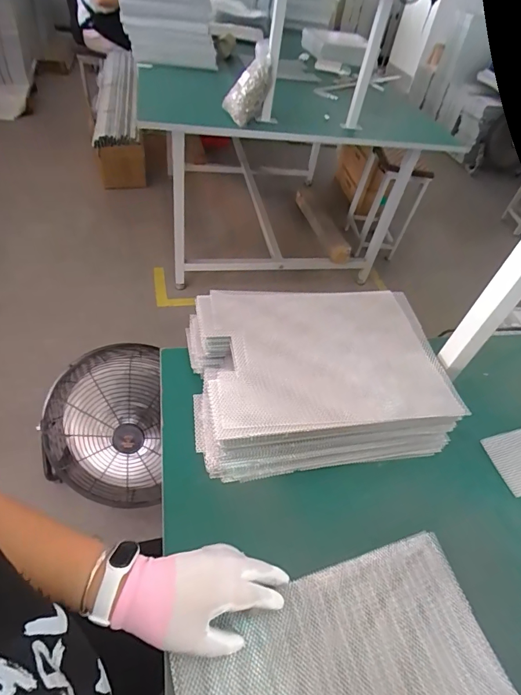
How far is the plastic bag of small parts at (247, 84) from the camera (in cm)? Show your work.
Opposite edges: (268, 40), (226, 111)
True size ≈ 25.5 cm
Size in the image = √((268 − 226)² + (111 − 40)²) = 82 px
Focal length ≈ 400 px
Depth = focal length × true size / size in the image = 400 × 25.5 / 82 = 124.4 cm
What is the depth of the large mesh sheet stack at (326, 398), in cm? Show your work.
Opposite edges: (194, 411), (469, 412)
True size ≈ 41.6 cm
Size in the image = √((469 − 194)² + (412 − 411)²) = 275 px
Depth = focal length × true size / size in the image = 400 × 41.6 / 275 = 60.5 cm
